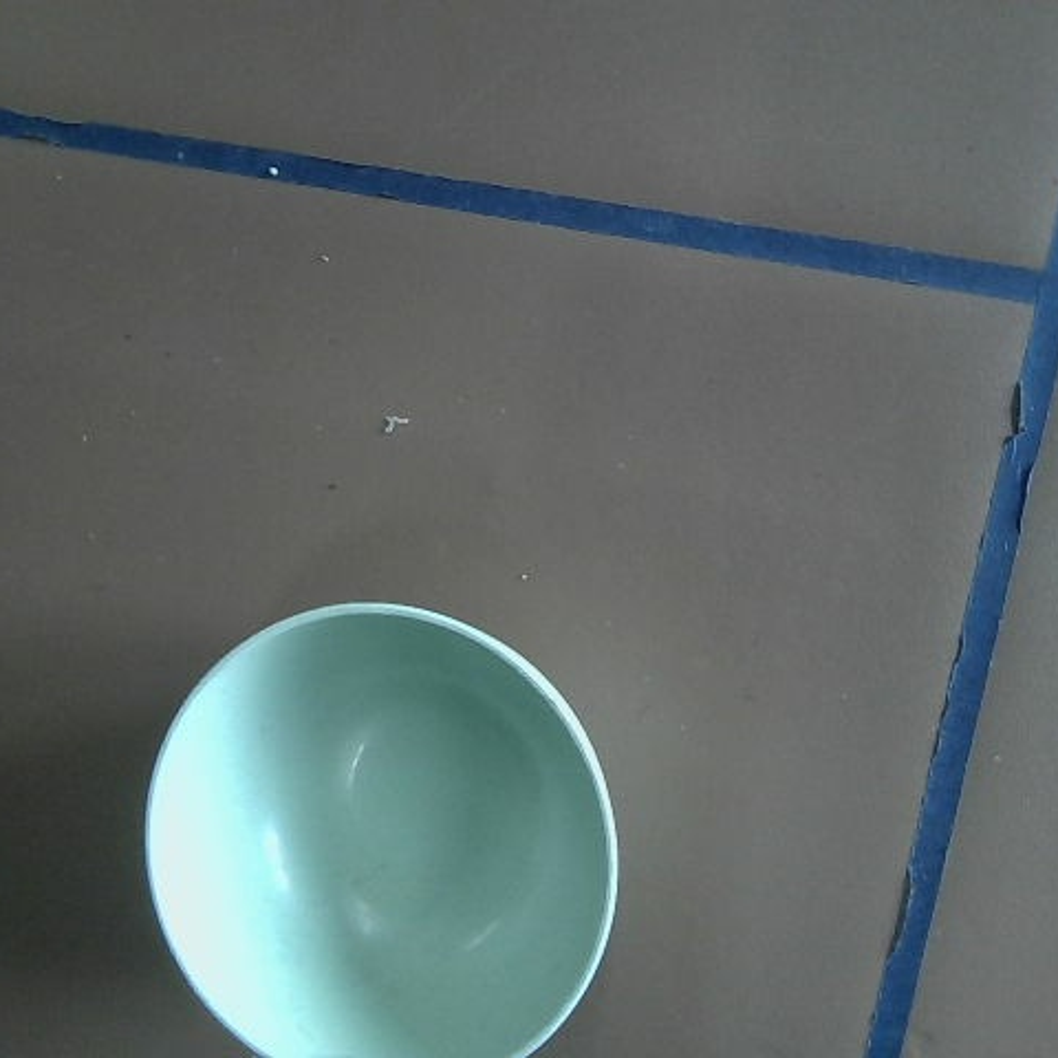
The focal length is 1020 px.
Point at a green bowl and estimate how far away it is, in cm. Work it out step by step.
Pixel: (382, 834)
Opposite edges: (146, 830), (613, 830)
Size in the image = 613 - 146 = 467 px
Physical size: about 13.3 cm
Distance = focal length * physical size / size in the image = 1020 * 13.3 / 467 = 29.0 cm
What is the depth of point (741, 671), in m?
0.312
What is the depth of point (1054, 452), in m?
0.296
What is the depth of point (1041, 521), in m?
0.297
